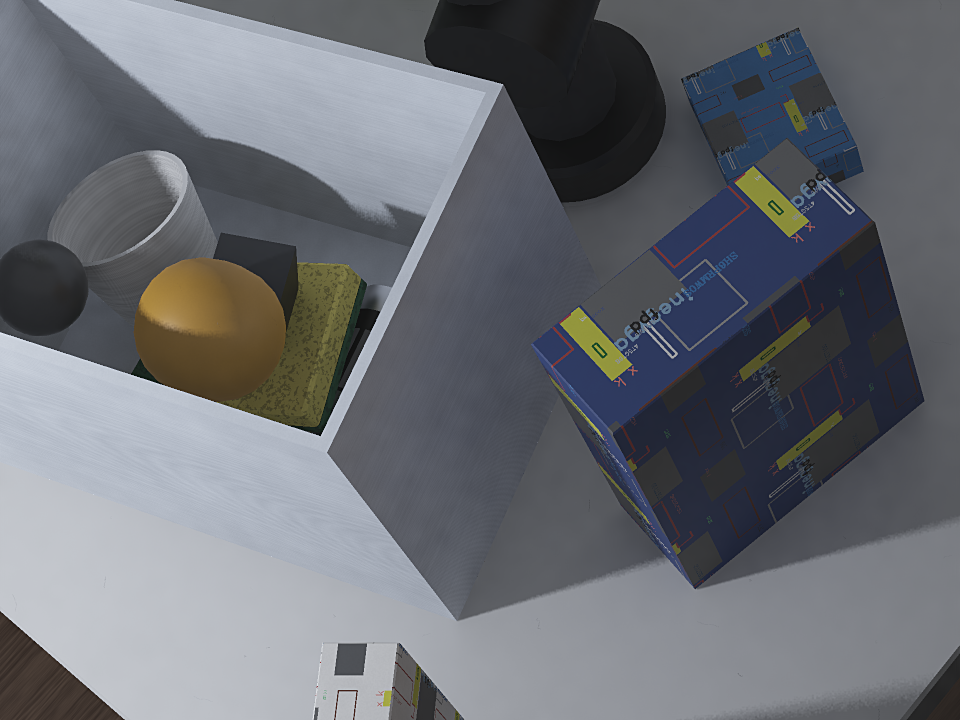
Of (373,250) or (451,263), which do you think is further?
(373,250)

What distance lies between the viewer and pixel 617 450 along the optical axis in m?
1.227

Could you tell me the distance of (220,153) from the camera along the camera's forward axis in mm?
1492

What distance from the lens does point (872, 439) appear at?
137.3cm

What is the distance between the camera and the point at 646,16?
1.529 metres

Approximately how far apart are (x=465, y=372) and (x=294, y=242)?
237mm

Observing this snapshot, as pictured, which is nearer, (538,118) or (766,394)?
(766,394)

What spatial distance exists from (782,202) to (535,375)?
220mm

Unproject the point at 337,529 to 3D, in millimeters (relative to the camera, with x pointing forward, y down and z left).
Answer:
(1326, 84, 71)

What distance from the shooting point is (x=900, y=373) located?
4.393 ft

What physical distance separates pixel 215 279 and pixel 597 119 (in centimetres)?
26.0

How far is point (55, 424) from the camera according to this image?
1375mm

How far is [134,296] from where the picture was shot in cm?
142.6

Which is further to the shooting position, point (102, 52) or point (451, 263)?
point (102, 52)

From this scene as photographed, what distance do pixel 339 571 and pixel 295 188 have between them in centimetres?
22.6

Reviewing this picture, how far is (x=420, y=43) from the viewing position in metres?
1.563

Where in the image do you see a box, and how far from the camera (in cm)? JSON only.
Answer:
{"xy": [771, 109], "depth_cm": 144.7}

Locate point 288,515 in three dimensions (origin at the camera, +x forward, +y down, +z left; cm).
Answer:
(134.2, 7.8, 9.6)
